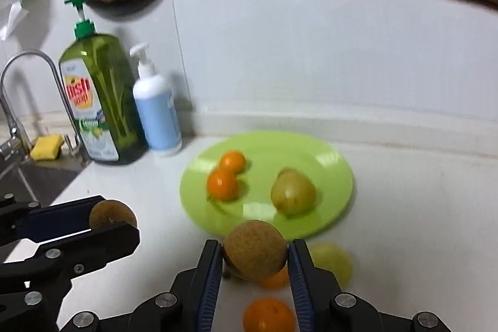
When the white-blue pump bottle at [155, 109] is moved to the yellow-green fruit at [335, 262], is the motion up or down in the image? down
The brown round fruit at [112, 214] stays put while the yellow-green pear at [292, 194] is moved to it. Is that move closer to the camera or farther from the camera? closer
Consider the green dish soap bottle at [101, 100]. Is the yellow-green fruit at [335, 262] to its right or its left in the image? right
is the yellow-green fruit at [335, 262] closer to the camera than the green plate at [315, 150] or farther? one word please closer
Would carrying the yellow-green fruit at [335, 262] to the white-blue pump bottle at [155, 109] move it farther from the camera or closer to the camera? farther
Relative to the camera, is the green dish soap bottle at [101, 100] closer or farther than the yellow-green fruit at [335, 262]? farther
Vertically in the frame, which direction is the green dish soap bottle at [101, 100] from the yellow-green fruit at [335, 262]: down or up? up
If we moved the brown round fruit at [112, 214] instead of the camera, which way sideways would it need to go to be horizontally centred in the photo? right
